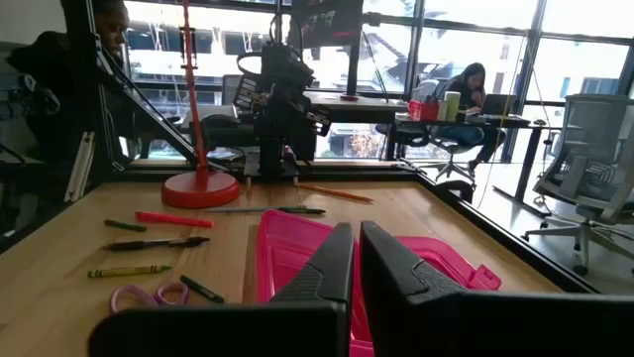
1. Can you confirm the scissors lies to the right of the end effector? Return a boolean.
False
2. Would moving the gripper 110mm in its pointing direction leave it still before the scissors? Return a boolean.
True
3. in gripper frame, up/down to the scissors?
Down: 189mm.
